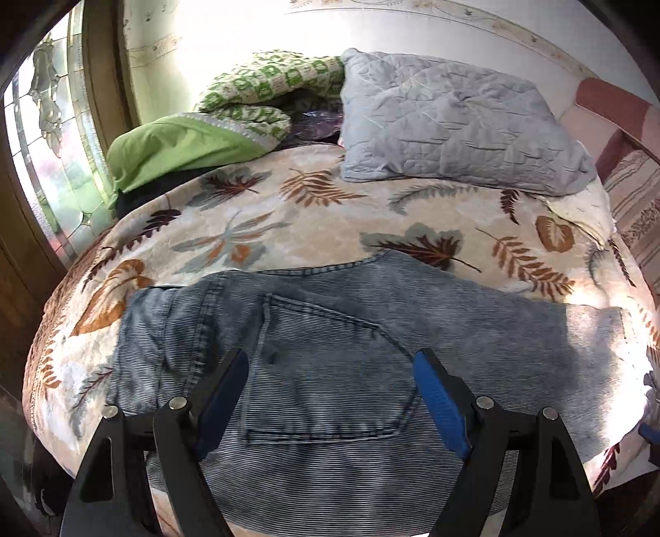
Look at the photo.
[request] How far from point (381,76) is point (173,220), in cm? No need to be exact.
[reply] approx. 53 cm
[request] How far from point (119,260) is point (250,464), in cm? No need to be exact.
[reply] approx. 38 cm
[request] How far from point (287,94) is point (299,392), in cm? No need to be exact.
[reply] approx. 71 cm
